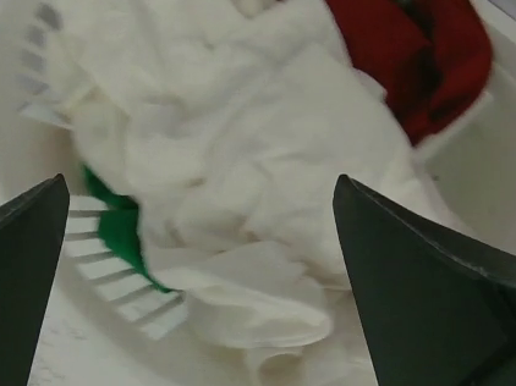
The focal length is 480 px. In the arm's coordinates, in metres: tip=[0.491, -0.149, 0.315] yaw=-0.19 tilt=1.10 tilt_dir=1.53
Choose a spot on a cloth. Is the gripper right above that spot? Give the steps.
Cloth: pixel (433, 70)
Going straight down, the gripper lands at: (278, 209)
Offset right in the picture ≈ 0.110 m
Offset up in the picture ≈ 0.092 m
Picture right, in the arm's axes = (cos(yaw), sin(yaw)) = (cos(-0.19), sin(-0.19)) = (0.982, -0.189)
Picture up, in the arm's axes = (-sin(yaw), cos(yaw)) = (0.189, 0.982)
Move = offset right · picture right + offset up · picture up = 0.110 · (0.982, -0.189) + 0.092 · (0.189, 0.982) = (0.125, 0.070) m
New position = tip + move = (0.491, -0.149) + (0.125, 0.070) = (0.616, -0.079) m
Length of the move = √(0.125² + 0.070²) = 0.143 m
Lined up (within 0.02 m)? 0.143 ≥ 0.02, so no
